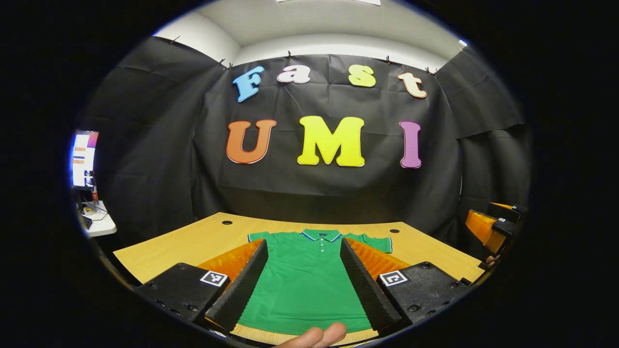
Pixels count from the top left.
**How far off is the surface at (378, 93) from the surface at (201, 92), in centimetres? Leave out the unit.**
121.8

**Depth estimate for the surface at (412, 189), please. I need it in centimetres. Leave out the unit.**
68.5

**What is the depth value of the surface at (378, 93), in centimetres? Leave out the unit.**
74.0

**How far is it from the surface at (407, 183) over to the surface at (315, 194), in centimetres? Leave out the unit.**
49.4

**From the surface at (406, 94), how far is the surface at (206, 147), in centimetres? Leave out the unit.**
128.6

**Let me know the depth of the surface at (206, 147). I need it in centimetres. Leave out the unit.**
77.9

